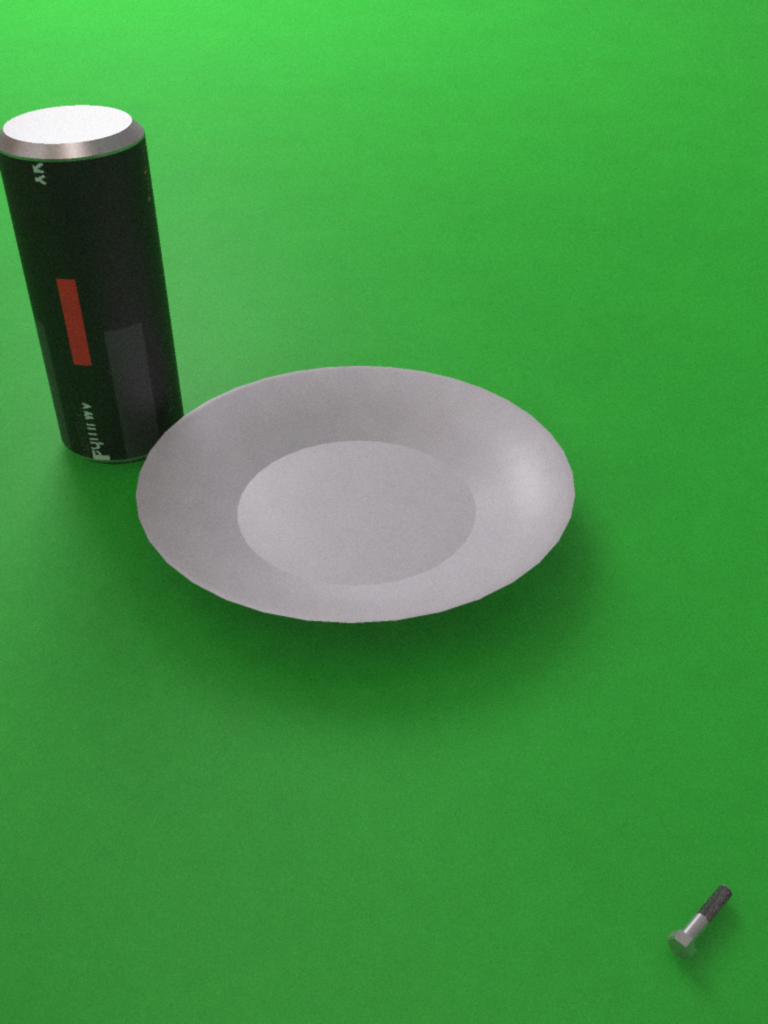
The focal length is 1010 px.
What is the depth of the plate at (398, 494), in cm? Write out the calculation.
Physical span ≈ 16.4 cm
Edges: (136, 494), (574, 494)
Span in the image = 574 - 136 = 438 px
Depth = focal length * physical span / span in the image = 1010 * 16.4 / 438 = 37.8 cm
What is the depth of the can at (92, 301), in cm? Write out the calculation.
Physical span ≈ 13.8 cm
Edges: (66, 106), (115, 463)
Span in the image = sqrt((115 - 66)^2 + (463 - 106)^2) = 360 px
Depth = focal length * physical span / span in the image = 1010 * 13.8 / 360 = 38.7 cm
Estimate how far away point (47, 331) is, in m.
0.393
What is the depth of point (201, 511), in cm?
38.6
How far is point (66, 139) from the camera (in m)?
0.351
